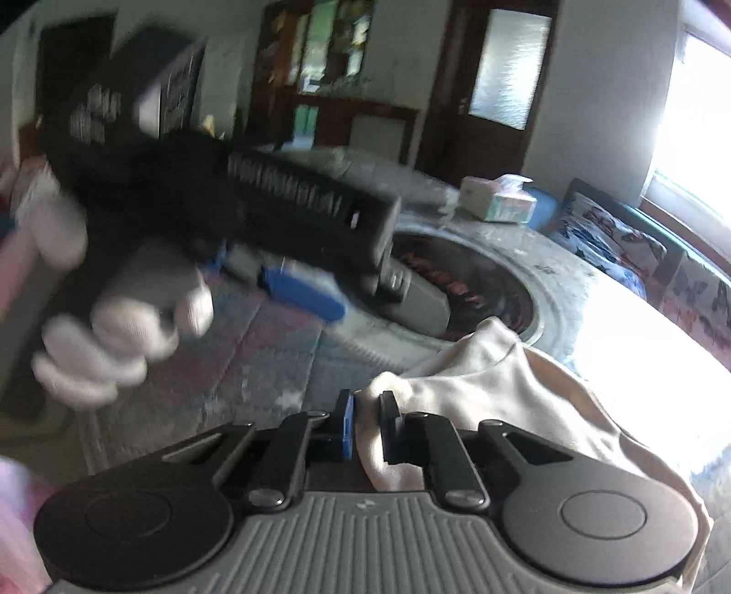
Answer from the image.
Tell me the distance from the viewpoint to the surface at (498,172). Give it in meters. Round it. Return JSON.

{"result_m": 2.2}

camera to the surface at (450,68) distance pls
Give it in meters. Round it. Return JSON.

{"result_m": 2.0}

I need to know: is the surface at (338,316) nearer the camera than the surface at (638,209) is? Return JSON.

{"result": true}

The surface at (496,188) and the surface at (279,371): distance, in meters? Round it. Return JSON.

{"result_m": 0.5}

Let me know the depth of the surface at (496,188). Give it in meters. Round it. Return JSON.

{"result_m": 0.5}

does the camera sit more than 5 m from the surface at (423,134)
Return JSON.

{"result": false}

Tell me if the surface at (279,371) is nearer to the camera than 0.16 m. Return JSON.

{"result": false}

